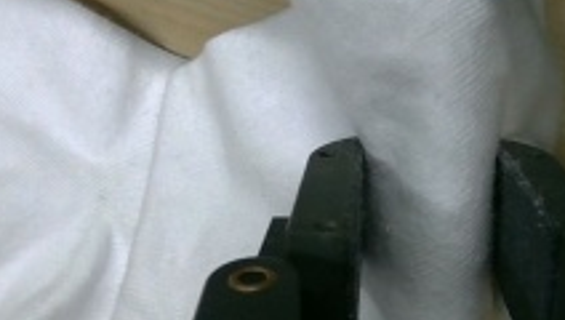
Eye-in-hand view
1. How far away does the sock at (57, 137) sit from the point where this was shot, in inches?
6.1 inches
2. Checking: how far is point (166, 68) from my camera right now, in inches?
5.9 inches
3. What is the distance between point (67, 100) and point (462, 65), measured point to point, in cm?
10.6 centimeters
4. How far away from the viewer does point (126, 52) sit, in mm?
153 millimeters
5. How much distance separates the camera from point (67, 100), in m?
0.155 meters
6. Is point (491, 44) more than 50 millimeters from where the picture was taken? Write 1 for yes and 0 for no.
1
